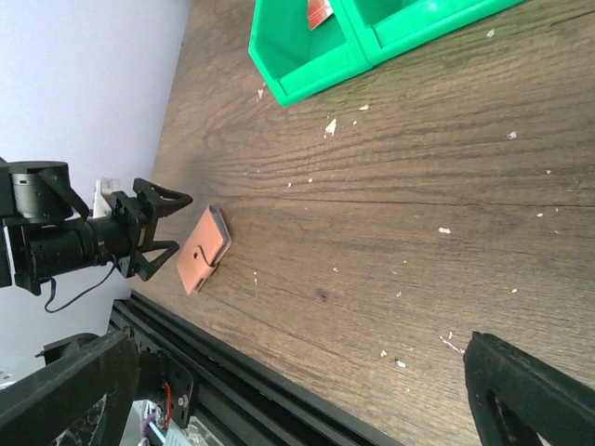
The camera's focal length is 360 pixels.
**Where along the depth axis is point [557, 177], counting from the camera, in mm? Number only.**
219

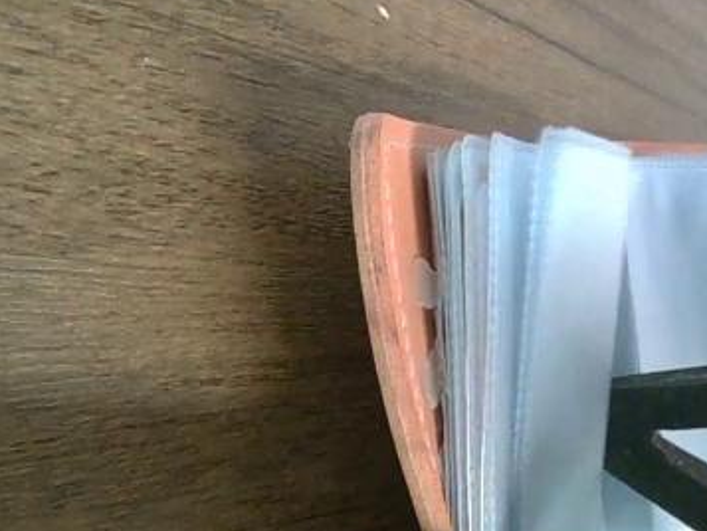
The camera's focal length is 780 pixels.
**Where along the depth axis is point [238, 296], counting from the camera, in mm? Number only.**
105

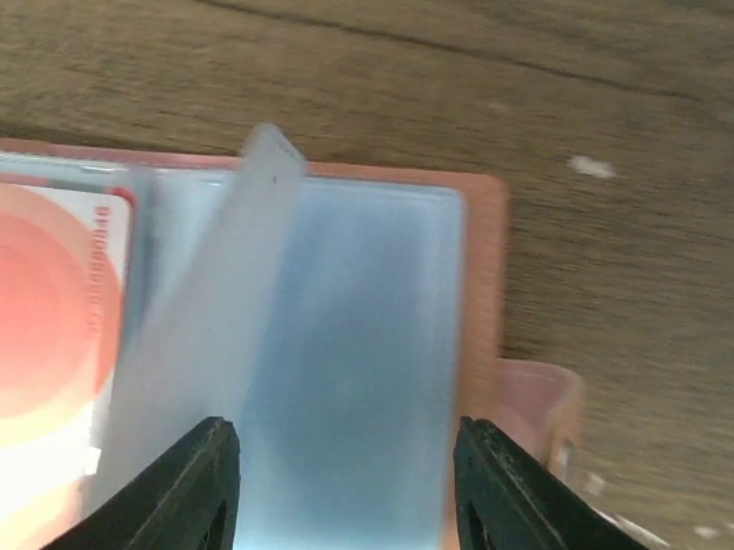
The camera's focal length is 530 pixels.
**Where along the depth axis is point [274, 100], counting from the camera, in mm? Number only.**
118

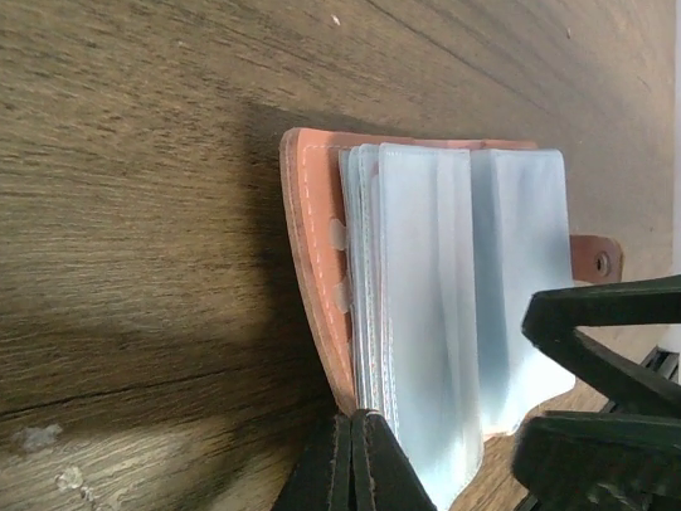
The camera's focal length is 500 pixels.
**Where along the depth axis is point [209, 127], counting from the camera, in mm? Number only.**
91

